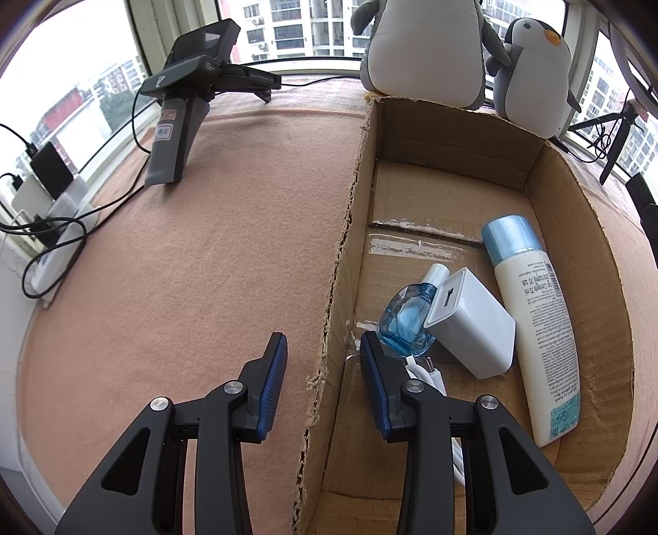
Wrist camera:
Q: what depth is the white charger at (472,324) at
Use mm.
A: Roughly 85 millimetres
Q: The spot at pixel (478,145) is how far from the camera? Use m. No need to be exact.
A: Roughly 0.15 metres
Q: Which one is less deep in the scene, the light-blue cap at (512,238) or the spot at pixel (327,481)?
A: The spot at pixel (327,481)
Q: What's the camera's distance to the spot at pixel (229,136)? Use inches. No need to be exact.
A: Roughly 9 inches
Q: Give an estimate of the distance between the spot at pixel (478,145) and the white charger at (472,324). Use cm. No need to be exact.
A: Roughly 14 centimetres
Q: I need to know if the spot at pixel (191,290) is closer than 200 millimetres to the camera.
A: Yes
